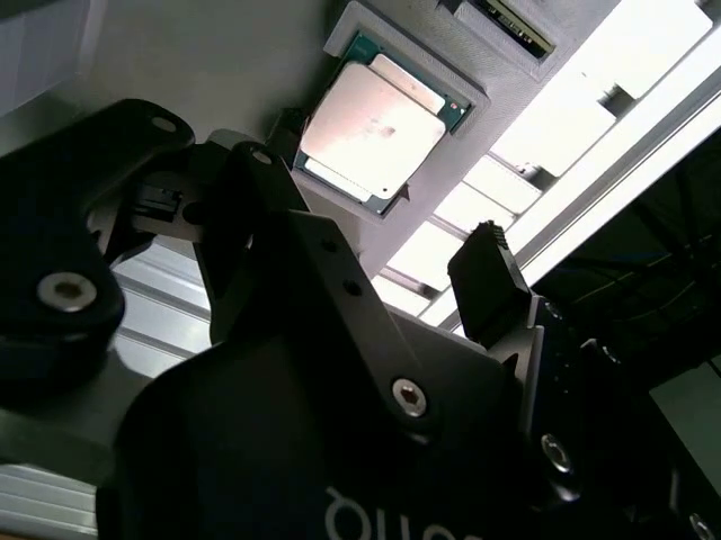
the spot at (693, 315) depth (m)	1.377
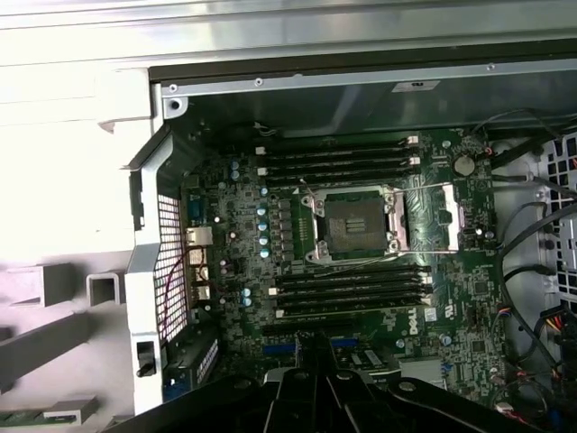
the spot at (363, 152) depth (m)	0.357
